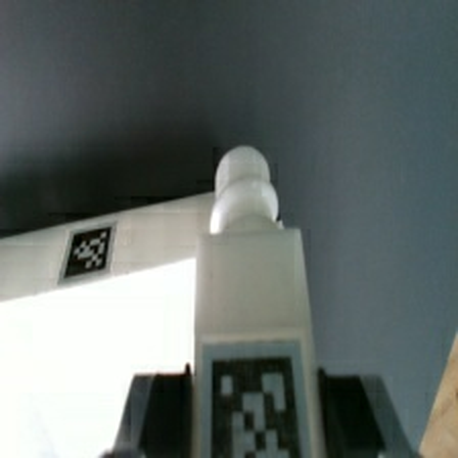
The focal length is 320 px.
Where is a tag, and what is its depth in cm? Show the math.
Pixel: (88, 248)
Edges: (67, 250), (110, 257)
Size in pixels = sqrt((110 - 67)^2 + (257 - 250)^2) = 44 px
Real size ≈ 2.3 cm
Distance from the camera = focal length * real size / size in pixels = 320 * 2.3 / 44 = 16.7 cm
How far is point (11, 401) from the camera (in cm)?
21.2
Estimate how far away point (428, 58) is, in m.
0.174
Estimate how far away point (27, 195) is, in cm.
16.7
